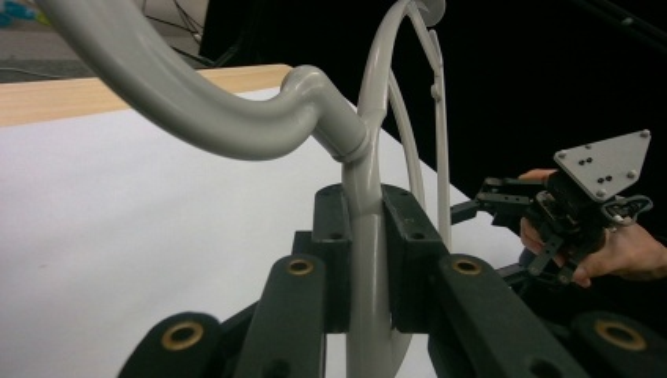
closer to camera (the grey stem @ [362, 260] vs the surface at [40, 314]): grey stem @ [362, 260]
the surface at [327, 255]/the surface at [76, 175] farther from lens: surface at [76, 175]
the surface at [238, 33] observed depth (centimetres): 146.3
the surface at [232, 65]/the surface at [529, 233] farther from lens: surface at [232, 65]
3D dist the surface at [232, 65] to the grey stem @ [362, 260] (centimetres): 160.9
depth at the surface at [252, 257] (centimetres): 34.4
